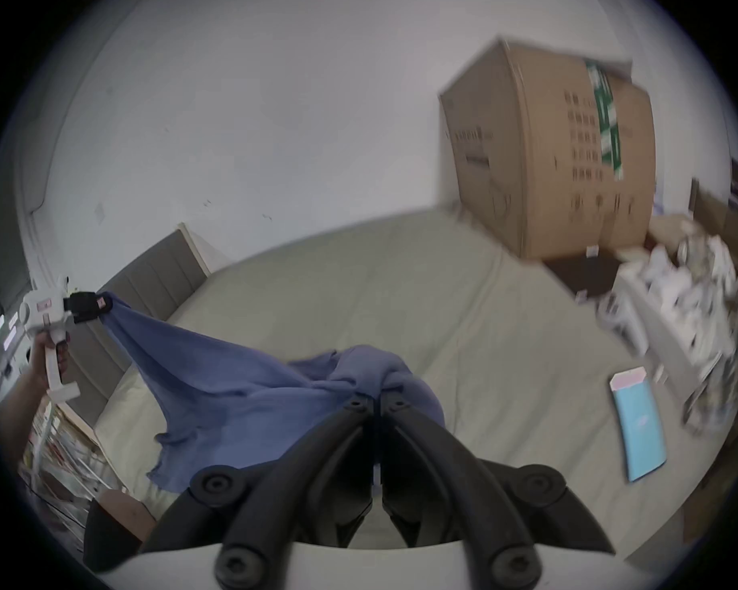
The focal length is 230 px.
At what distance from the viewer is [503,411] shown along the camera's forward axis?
233mm

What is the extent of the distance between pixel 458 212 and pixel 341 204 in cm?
52.3

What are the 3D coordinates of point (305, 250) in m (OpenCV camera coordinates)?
(-0.270, -0.188, 0.933)

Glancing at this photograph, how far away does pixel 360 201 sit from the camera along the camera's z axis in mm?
988

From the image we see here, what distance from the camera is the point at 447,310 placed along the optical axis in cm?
41.1

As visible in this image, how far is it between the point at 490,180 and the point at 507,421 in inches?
23.53

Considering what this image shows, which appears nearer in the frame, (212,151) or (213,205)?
(212,151)

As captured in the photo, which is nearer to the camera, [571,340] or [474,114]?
[571,340]

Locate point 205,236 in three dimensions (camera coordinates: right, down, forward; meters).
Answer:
(-0.986, -0.354, 1.121)

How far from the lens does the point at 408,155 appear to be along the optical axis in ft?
2.80

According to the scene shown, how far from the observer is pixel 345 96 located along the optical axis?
712 mm

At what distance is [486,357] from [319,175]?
976mm

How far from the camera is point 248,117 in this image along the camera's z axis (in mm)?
754

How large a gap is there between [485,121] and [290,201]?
2.920 ft

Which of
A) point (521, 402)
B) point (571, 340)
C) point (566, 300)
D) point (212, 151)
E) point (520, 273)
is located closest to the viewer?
point (521, 402)

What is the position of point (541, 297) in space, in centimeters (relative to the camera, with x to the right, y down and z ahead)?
(33.6, 0.4, 36.4)

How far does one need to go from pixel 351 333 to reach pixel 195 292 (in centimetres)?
110.9

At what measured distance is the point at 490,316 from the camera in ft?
1.21

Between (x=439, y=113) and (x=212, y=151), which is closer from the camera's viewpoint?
(x=439, y=113)

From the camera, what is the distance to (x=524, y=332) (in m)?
0.32

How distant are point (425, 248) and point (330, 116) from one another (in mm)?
717

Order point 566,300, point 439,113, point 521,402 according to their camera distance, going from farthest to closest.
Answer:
1. point 439,113
2. point 566,300
3. point 521,402

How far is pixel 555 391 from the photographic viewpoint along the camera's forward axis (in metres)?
0.22
